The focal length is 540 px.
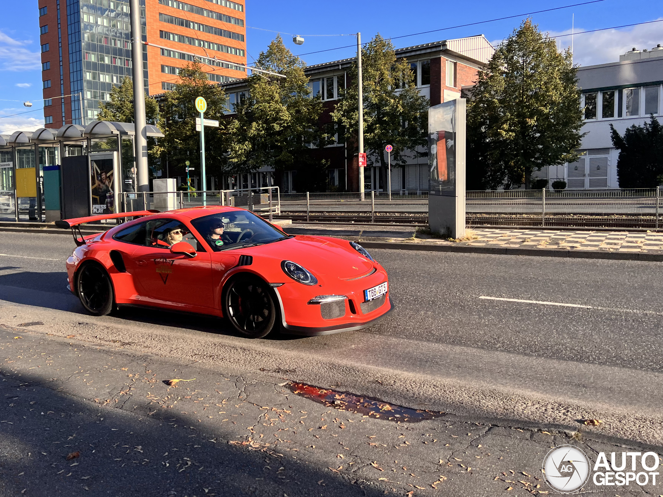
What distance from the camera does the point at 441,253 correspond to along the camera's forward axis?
12242mm

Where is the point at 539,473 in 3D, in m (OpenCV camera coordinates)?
(1.09, 1.18, 2.81)

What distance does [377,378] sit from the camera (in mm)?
4344

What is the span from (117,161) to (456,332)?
17359mm

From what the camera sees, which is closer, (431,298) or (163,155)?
(431,298)

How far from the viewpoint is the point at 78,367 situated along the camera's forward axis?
4691 millimetres

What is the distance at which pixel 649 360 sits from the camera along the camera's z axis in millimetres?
4645

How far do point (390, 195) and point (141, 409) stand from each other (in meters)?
19.0

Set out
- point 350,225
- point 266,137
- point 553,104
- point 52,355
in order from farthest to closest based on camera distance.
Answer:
point 266,137, point 553,104, point 350,225, point 52,355

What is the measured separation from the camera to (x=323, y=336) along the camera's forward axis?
18.8 feet

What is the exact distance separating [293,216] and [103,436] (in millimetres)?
18909

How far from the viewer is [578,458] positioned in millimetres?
2957

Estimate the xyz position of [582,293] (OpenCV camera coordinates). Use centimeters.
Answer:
(351, 63, 752)

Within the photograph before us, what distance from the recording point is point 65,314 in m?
6.93

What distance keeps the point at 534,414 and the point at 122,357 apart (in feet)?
11.8

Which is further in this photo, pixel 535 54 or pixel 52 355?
pixel 535 54

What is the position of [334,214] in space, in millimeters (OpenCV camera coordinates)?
(119, -1371, 21469)

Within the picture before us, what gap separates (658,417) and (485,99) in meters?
35.3

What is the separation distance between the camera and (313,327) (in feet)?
16.6

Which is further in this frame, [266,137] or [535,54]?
[266,137]

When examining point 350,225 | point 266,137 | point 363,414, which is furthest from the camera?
point 266,137

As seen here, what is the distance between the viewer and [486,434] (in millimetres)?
3264

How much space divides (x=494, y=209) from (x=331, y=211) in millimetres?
6561
